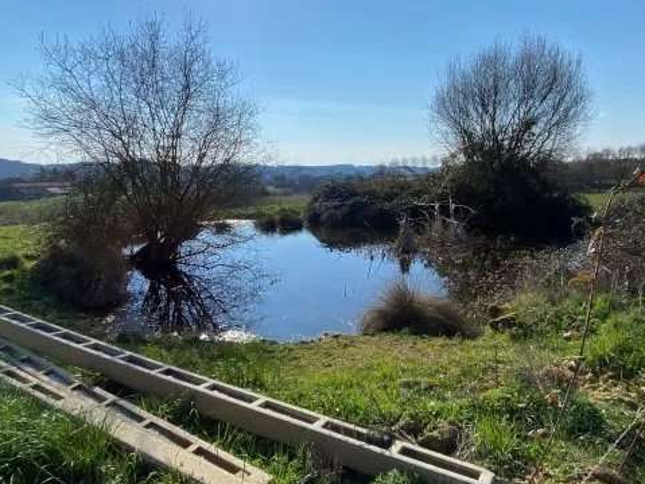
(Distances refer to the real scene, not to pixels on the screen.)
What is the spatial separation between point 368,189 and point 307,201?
468 centimetres

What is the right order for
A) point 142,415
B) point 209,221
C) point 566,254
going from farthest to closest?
point 209,221
point 566,254
point 142,415

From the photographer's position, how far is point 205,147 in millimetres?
13227

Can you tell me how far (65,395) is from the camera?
3.71m

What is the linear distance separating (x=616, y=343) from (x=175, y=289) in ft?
30.5

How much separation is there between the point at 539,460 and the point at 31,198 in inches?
731

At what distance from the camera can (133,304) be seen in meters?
10.0

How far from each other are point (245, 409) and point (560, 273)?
695 cm

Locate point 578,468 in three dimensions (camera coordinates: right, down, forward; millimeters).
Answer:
(1481, 1295, 2859)

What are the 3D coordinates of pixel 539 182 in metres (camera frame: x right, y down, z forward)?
(9.35, -2.58, 20.58)

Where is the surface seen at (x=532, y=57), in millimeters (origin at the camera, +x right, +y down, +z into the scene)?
(8878, -7793, 19841)

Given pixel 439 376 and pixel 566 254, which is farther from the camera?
pixel 566 254

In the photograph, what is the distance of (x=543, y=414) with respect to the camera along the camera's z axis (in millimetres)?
3514

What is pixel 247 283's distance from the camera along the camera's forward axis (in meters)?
12.2

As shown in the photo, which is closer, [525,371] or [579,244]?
[525,371]

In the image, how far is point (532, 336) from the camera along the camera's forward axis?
19.9 ft

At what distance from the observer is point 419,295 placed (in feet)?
26.2

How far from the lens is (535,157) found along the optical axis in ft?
68.6

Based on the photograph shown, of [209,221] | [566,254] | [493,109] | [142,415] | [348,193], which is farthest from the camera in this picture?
[348,193]

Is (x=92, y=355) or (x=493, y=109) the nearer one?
(x=92, y=355)

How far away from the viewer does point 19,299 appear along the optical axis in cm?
843

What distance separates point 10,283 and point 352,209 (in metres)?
16.3

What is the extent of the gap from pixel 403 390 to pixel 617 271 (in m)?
5.24
